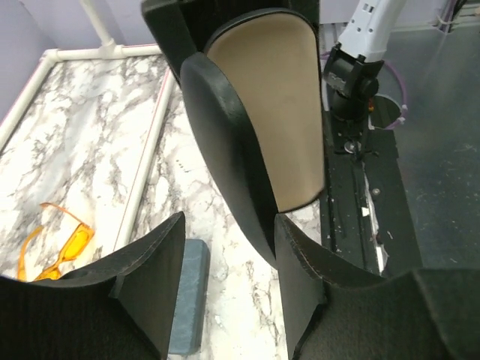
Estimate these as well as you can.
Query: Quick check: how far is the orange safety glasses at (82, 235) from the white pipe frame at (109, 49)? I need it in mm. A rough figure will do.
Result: About 525 mm
